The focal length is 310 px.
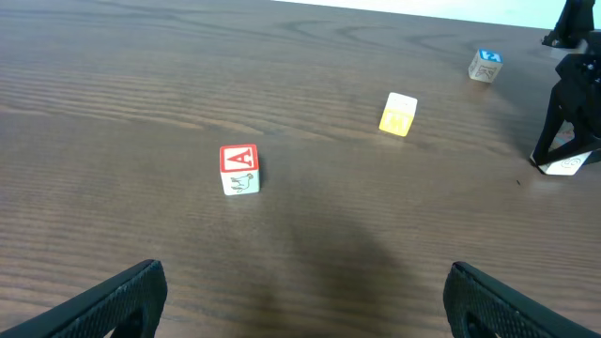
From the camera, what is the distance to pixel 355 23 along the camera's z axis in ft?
1.655

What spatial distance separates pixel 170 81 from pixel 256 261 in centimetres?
25.1

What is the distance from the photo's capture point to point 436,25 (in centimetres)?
52.4

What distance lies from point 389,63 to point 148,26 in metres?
0.353

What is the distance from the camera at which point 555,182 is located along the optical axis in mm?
300

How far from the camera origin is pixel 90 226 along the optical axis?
232mm

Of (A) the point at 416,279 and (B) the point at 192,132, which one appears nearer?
(A) the point at 416,279

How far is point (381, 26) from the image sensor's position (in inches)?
19.85

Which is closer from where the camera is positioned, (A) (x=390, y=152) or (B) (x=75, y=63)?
(A) (x=390, y=152)

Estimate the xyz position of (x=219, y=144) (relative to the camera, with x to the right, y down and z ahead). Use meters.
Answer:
(-0.082, -0.025, 0.299)

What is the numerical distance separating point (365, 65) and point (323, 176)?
214 mm

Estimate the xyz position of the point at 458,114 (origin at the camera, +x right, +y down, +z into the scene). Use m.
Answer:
(0.186, -0.066, 0.362)

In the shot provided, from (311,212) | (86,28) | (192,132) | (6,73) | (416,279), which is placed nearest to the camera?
(416,279)

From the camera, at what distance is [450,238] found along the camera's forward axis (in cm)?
24.9

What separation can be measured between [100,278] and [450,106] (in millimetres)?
390

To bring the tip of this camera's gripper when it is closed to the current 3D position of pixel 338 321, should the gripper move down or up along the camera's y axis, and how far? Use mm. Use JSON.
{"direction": "down", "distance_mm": 67}

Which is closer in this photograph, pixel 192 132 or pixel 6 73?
pixel 192 132

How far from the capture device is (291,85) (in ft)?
1.219

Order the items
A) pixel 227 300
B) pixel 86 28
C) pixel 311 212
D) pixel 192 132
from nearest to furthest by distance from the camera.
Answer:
pixel 227 300 → pixel 311 212 → pixel 192 132 → pixel 86 28

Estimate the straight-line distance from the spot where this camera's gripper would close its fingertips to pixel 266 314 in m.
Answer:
0.124

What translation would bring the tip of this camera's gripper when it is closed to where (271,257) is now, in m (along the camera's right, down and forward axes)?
(-0.022, 0.032, 0.132)

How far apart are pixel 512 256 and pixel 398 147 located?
0.137 m

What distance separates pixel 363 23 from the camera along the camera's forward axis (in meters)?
0.504

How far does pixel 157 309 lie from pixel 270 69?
0.347 m

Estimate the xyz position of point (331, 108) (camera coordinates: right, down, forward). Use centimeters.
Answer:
(3.2, -7.0, 35.0)

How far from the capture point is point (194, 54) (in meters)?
0.401

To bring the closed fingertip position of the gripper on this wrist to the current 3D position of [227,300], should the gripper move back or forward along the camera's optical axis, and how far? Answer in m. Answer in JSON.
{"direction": "forward", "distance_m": 0.109}
